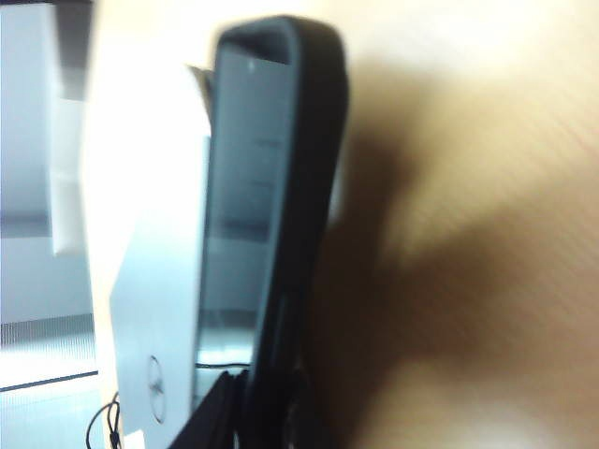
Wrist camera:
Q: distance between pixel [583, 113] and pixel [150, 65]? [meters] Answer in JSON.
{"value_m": 0.262}

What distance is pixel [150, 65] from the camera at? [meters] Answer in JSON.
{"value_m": 0.273}

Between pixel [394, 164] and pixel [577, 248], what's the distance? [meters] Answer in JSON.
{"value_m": 0.044}

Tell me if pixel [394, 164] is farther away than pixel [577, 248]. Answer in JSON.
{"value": true}

